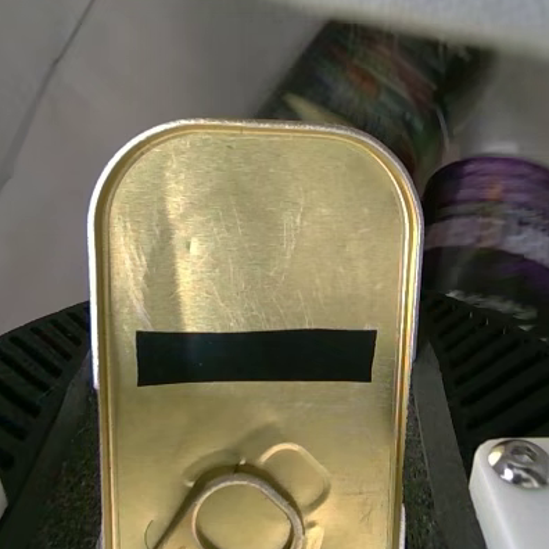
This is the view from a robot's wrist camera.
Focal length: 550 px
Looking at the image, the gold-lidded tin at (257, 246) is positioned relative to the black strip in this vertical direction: up.
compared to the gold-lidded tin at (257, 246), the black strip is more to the left in this shot.
